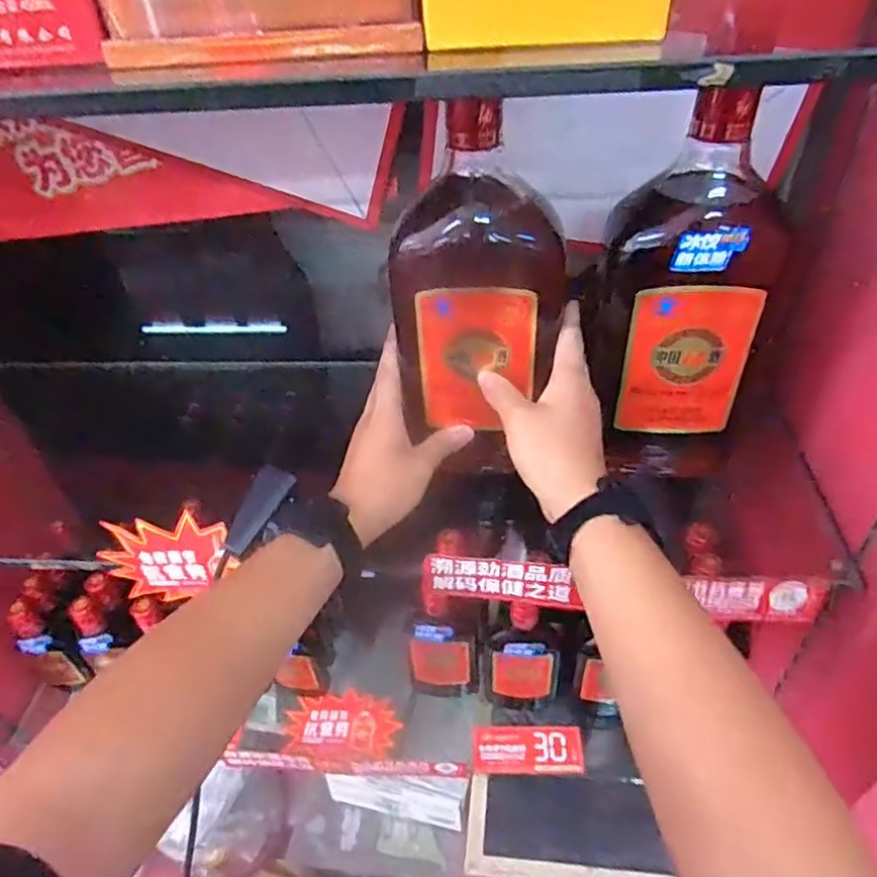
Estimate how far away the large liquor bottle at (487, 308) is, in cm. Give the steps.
Edges: (476, 98), (476, 471)
True span ≈ 26.6 cm
Span in the image = 471 - 98 = 373 px
Focal length ≈ 640 px
Distance = focal length * true span / span in the image = 640 * 26.6 / 373 = 45.6 cm
